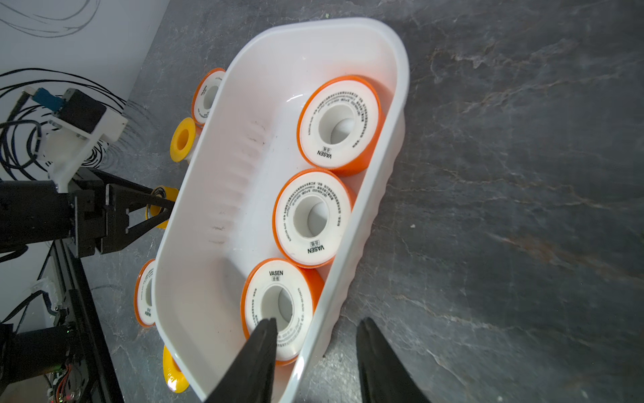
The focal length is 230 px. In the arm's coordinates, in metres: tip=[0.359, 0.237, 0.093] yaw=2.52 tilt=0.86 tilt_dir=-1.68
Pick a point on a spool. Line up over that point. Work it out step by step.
Spool: pixel (340, 121)
Spot straight below the gripper: (372, 302)
Error right in the image ≈ -0.011 m
Error up in the image ≈ 0.130 m
Image right, in the arm's axes = (cos(yaw), sin(yaw)) = (cos(2.52), sin(2.52)) = (-0.813, 0.582)
Image up, in the arm's axes = (-sin(yaw), cos(yaw)) = (-0.582, -0.813)
Move = error right × image right + error up × image up = -0.011 × (-0.813, 0.582) + 0.130 × (-0.582, -0.813) = (-0.067, -0.112) m
Goal = tip + move = (0.359, 0.237) + (-0.067, -0.112) = (0.292, 0.125) m
Length of the move = √((-0.067)² + (-0.112)²) = 0.131 m
Lined up to begin with (within 0.02 m)? 0.131 ≥ 0.02, so no
